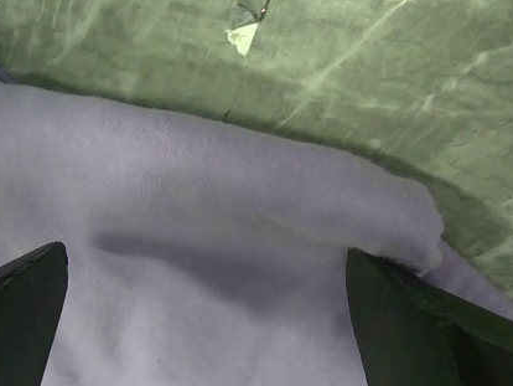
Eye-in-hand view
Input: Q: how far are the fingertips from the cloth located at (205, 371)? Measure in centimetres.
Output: Approximately 5.9 cm.
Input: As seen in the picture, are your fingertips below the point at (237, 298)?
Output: No.
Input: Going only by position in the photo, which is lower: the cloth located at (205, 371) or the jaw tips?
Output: The cloth located at (205, 371).
